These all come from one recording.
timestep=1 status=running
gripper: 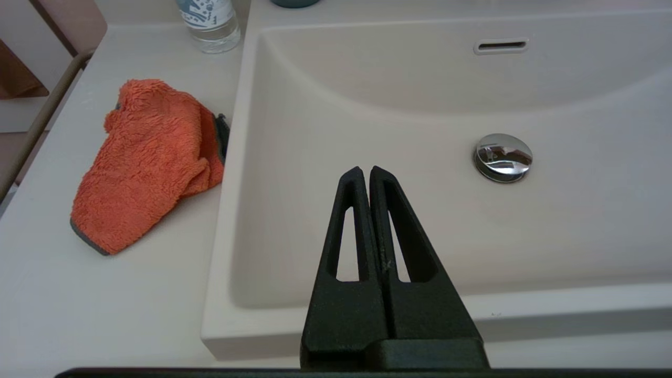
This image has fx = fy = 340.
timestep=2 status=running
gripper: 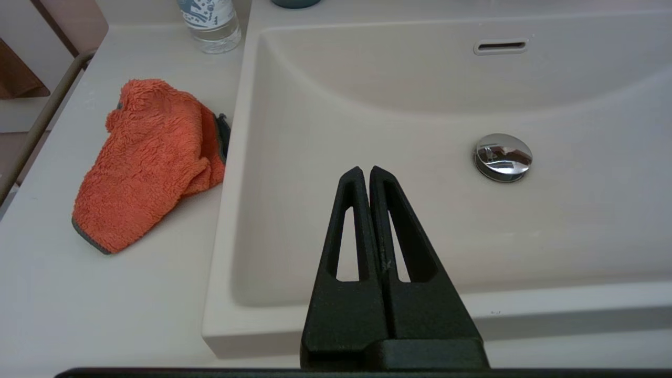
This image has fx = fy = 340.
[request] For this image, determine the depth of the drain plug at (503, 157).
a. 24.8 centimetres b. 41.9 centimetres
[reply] b. 41.9 centimetres
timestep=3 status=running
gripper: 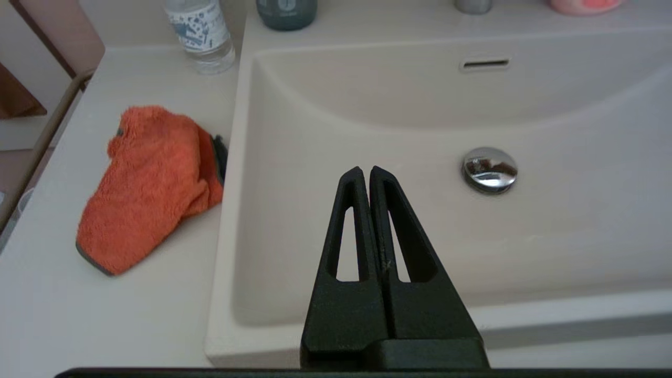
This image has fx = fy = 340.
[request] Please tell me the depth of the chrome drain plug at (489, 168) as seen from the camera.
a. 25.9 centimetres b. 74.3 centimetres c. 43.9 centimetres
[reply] c. 43.9 centimetres
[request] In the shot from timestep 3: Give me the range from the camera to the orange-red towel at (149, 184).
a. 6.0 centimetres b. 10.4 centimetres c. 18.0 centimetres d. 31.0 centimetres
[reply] d. 31.0 centimetres
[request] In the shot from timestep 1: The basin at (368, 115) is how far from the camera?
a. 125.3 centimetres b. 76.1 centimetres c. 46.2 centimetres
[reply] c. 46.2 centimetres
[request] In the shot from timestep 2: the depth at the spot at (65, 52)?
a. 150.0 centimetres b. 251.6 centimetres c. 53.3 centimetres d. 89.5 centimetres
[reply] c. 53.3 centimetres
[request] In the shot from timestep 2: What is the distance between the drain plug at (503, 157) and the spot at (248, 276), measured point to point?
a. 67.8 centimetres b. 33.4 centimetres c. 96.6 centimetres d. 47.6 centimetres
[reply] b. 33.4 centimetres
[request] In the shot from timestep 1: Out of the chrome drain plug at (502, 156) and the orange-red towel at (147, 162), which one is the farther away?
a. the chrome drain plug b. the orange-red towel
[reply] a. the chrome drain plug
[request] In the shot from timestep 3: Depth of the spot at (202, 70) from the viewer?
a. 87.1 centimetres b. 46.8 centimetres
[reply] b. 46.8 centimetres
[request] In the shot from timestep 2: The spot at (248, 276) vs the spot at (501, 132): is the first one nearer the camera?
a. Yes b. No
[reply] a. Yes
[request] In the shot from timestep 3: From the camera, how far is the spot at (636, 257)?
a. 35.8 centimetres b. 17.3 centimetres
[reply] a. 35.8 centimetres
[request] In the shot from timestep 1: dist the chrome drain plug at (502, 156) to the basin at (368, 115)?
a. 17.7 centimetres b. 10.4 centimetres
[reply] a. 17.7 centimetres
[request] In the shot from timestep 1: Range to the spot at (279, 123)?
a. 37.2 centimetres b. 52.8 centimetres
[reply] a. 37.2 centimetres
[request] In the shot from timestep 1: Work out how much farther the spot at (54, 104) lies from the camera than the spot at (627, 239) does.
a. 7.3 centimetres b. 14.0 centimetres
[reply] b. 14.0 centimetres
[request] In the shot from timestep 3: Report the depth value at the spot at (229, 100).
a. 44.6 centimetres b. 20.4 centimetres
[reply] a. 44.6 centimetres
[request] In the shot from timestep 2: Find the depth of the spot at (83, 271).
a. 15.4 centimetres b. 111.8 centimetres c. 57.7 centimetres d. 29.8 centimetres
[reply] d. 29.8 centimetres
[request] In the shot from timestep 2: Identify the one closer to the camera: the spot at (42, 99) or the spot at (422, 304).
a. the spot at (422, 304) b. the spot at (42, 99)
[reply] a. the spot at (422, 304)
